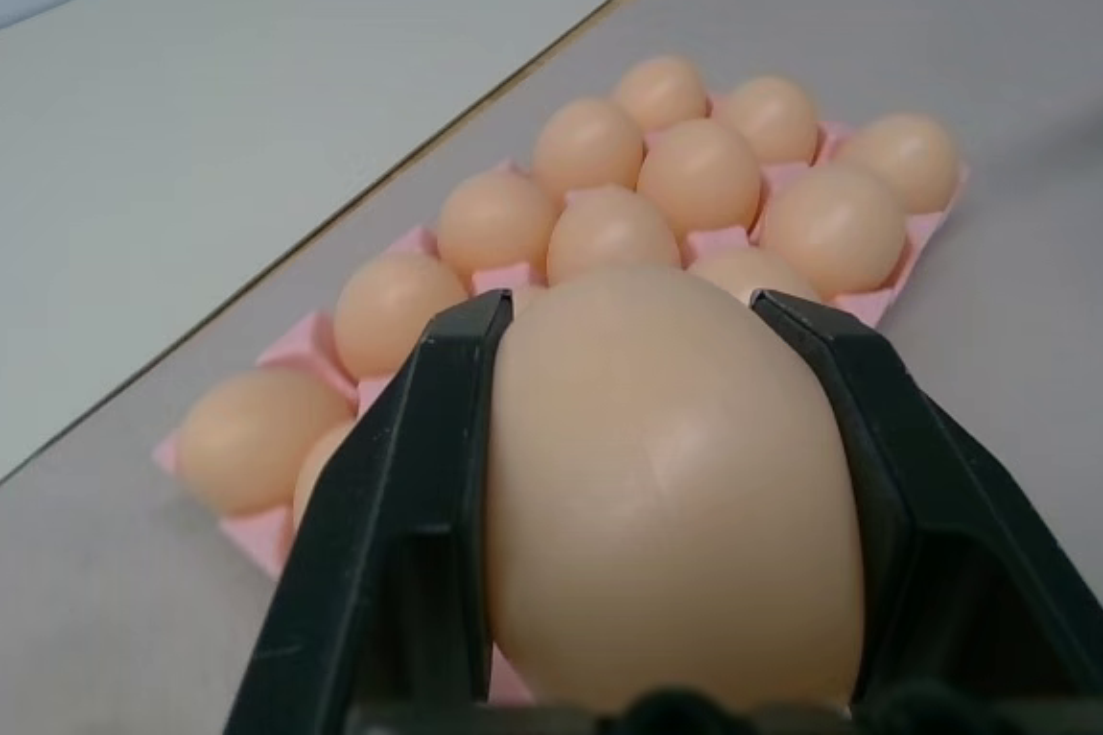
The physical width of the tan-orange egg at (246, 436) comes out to 4 centimetres.
